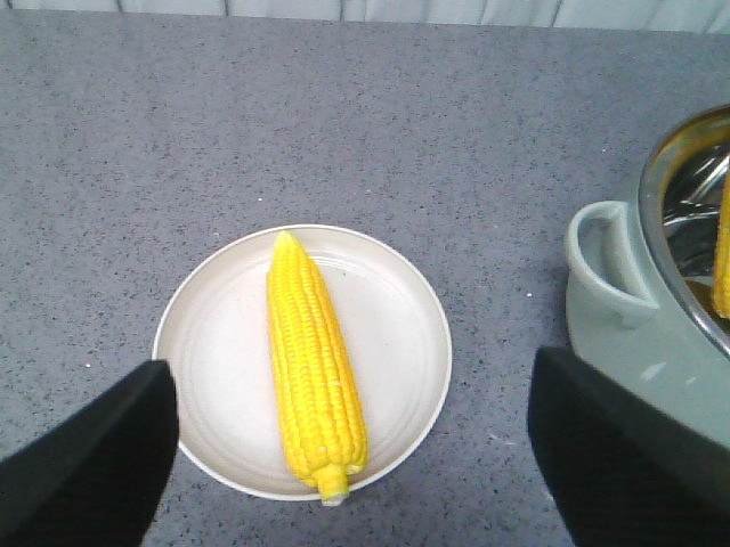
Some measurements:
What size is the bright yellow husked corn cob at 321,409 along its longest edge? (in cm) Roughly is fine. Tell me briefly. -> 19 centimetres.
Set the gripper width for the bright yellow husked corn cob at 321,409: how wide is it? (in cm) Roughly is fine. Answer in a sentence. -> I'd estimate 5 centimetres.
